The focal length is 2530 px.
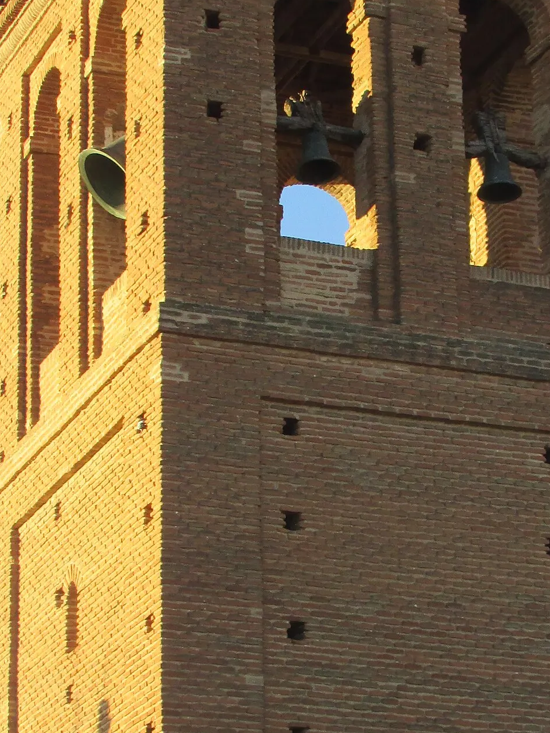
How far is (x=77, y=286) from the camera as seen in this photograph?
20.7 metres

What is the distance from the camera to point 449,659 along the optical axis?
18.3 metres

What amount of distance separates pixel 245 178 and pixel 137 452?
7.56ft

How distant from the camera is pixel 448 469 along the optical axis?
18903 millimetres

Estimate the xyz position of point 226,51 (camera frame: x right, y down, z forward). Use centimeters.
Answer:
(-37, -242, 1956)

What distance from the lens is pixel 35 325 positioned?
21.7 metres

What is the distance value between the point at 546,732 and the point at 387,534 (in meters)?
1.86

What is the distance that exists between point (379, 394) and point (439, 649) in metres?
1.98

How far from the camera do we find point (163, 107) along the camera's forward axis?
1915cm

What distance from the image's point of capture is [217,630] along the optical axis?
58.1 ft

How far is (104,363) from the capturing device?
1942 cm

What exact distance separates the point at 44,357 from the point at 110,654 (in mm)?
3734

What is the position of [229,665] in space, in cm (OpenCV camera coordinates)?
(-32, 209, 1764)

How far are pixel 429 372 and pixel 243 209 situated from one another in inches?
73.4

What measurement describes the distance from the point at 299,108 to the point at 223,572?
4209 mm

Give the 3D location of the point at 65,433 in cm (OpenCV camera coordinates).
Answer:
(-167, 53, 2017)

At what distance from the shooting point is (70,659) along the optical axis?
1949cm

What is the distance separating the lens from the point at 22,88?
2281cm
